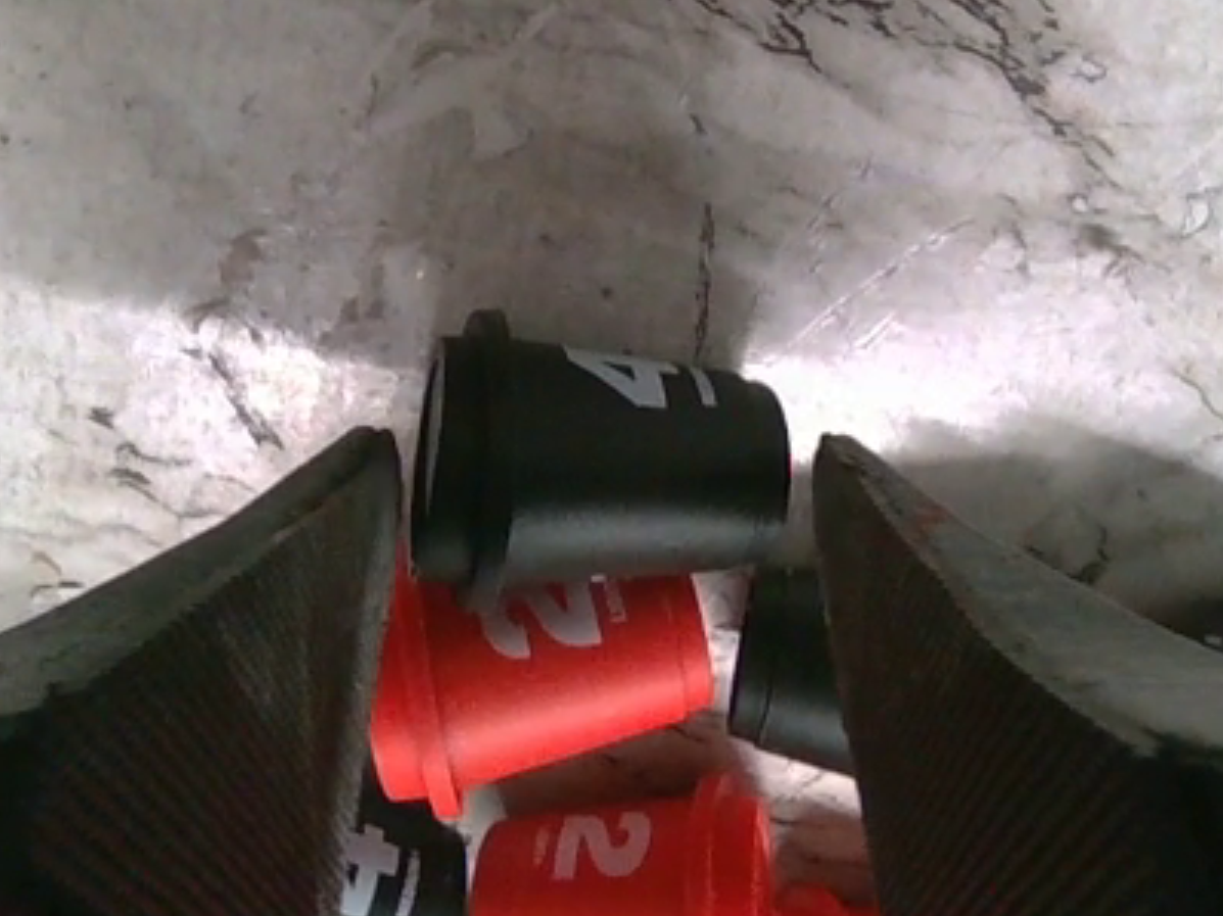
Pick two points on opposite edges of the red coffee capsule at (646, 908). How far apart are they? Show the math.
True span ≈ 4.4 cm
Edges: (470, 908), (767, 908)
Span in the image = 767 - 470 = 297 px
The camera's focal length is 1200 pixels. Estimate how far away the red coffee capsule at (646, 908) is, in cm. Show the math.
Distance from the camera = focal length * true span / span in the image = 1200 * 4.4 / 297 = 17.8 cm
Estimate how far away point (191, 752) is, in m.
0.076
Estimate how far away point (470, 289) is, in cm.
15.7
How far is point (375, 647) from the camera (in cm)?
13.4
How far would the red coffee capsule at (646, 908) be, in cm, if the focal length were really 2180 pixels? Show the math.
Distance from the camera = focal length * true span / span in the image = 2180 * 4.4 / 297 = 32.3 cm
